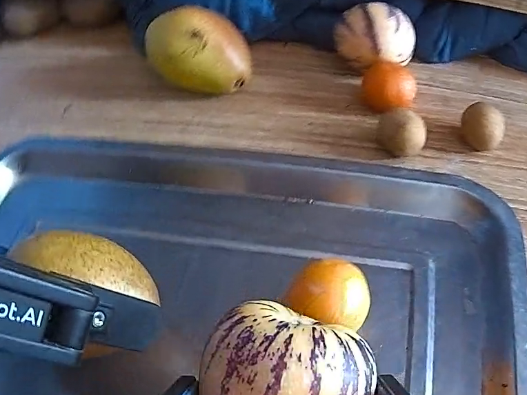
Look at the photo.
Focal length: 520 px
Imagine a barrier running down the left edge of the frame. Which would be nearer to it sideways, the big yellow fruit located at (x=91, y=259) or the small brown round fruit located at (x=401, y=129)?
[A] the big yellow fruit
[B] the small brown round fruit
[A] the big yellow fruit
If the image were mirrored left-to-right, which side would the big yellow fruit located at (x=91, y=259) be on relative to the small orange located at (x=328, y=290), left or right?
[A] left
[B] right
[B] right
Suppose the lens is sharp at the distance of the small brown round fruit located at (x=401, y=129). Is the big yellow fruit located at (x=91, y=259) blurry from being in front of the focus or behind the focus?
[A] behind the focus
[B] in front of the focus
[B] in front of the focus
